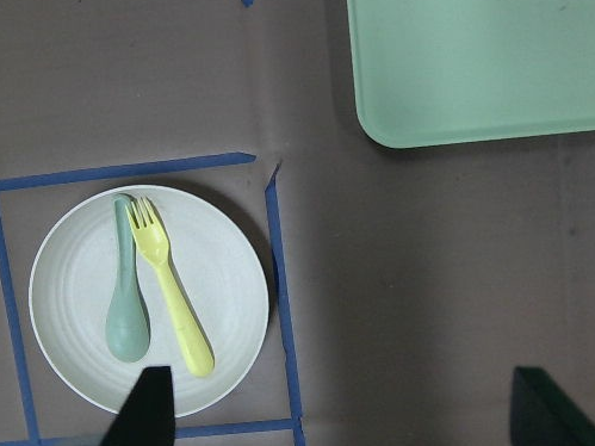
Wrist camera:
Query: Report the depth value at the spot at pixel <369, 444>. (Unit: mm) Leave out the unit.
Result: 491
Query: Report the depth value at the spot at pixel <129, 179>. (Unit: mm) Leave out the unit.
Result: 462
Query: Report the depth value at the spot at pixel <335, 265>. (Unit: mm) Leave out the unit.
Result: 469
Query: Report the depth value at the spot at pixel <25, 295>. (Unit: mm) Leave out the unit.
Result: 479
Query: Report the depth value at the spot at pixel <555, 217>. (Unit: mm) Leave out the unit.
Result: 459
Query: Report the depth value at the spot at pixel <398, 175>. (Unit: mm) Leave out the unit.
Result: 456
